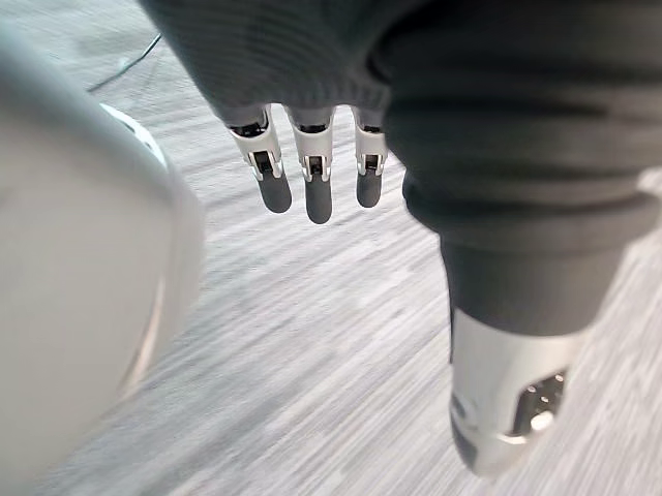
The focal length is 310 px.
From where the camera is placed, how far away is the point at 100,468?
17.88 inches

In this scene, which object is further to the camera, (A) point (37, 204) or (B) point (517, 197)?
(A) point (37, 204)

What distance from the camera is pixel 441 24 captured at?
46 millimetres

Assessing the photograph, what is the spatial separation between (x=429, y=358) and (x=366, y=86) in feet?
2.786

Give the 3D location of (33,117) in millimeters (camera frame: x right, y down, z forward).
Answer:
(-164, -75, 165)

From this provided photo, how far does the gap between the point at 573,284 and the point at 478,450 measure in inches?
1.81

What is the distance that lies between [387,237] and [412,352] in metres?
0.303

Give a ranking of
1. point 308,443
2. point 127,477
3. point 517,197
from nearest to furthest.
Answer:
point 517,197, point 127,477, point 308,443

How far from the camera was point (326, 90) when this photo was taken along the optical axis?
3.01 inches

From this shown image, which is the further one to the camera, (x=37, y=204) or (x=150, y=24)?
(x=150, y=24)

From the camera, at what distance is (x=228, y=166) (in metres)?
0.587

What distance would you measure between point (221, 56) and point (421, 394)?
2.841 feet

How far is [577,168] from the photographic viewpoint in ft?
0.152

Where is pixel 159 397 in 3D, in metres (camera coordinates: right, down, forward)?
(-0.288, 0.225, 0.500)

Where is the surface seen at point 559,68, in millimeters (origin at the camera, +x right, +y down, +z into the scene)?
(32, -27, 45)

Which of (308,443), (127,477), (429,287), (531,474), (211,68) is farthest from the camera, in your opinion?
(531,474)

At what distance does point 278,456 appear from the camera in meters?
0.595

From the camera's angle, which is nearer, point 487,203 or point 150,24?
point 487,203

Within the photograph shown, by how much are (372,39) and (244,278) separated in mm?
572

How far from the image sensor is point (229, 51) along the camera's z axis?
67 mm

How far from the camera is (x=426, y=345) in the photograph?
2.704ft

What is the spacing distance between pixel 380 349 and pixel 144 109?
0.670 m

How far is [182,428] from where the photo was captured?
51.4 centimetres
